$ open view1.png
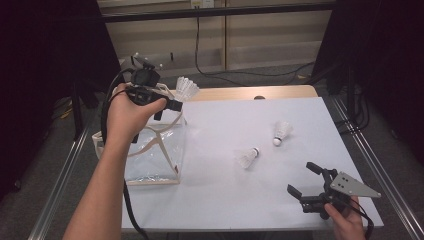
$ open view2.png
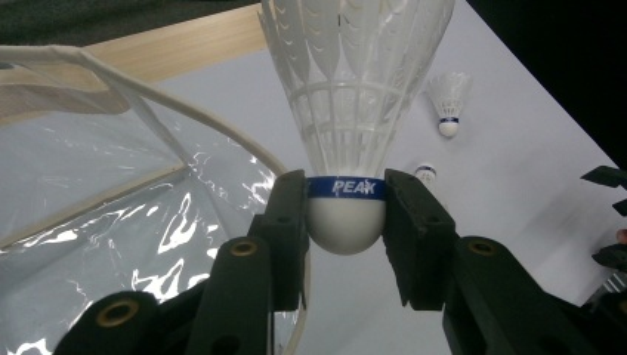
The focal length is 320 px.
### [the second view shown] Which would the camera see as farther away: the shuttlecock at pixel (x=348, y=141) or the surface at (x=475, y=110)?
the surface at (x=475, y=110)

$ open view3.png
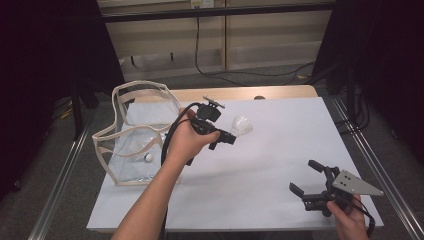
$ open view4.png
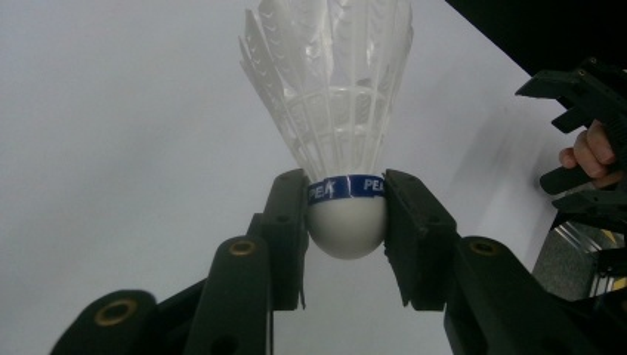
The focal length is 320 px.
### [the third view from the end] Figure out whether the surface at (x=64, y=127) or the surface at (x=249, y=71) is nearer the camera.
the surface at (x=64, y=127)

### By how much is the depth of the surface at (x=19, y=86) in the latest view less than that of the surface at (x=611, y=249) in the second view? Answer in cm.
9.3 cm

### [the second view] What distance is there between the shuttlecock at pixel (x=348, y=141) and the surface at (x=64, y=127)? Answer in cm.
approx. 38.2 cm

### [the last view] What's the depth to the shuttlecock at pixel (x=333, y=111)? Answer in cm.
approx. 8.1 cm

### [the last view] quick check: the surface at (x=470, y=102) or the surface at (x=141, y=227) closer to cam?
the surface at (x=141, y=227)

